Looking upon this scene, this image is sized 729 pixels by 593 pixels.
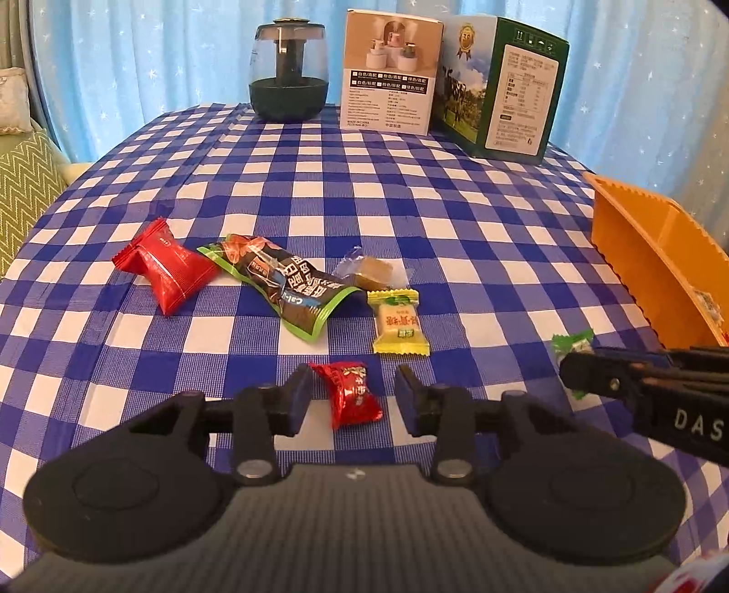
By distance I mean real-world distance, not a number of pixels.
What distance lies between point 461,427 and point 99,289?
248 millimetres

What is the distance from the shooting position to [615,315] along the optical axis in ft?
0.73

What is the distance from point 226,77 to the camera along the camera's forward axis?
0.69m

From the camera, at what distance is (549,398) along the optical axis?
0.17 meters

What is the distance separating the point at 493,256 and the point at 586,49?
2.431ft

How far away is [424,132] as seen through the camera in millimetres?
469

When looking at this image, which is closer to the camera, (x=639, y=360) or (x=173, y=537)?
(x=173, y=537)

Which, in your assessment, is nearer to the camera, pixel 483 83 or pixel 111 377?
pixel 111 377

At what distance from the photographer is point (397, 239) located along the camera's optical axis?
266 millimetres

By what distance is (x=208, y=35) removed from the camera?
0.61 m

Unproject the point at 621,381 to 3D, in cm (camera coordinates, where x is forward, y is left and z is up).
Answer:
(11.1, -11.7, -4.1)

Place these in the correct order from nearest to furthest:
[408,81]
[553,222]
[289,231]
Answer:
[289,231]
[553,222]
[408,81]

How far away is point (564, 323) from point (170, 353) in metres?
0.26

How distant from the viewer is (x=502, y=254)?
26.6 cm

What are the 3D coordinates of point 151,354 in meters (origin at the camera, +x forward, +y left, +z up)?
(0.170, 0.118, -0.038)

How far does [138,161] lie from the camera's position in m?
0.36

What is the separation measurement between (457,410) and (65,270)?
299 millimetres

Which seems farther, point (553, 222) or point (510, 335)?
point (553, 222)

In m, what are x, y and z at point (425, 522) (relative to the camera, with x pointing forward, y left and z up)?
(0.046, -0.012, -0.039)

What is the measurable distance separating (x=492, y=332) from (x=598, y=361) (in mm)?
83

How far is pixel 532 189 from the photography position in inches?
14.22

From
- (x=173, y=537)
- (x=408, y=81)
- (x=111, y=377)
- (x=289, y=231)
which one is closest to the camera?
(x=173, y=537)

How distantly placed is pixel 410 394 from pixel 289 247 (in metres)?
0.17
